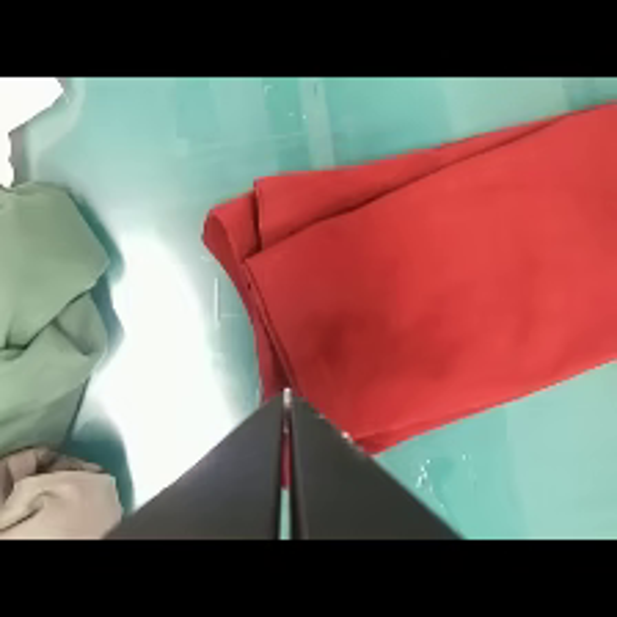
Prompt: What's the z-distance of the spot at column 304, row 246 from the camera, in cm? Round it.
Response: The spot at column 304, row 246 sits about 37 cm away.

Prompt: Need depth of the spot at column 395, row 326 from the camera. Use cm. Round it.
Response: About 37 cm from the camera.

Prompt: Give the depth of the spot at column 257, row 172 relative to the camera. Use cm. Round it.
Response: Looks like 40 cm.

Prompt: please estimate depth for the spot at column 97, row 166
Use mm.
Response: I'd estimate 400 mm.

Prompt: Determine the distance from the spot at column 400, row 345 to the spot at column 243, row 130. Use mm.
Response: It's about 160 mm.

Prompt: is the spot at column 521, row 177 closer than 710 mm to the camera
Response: yes

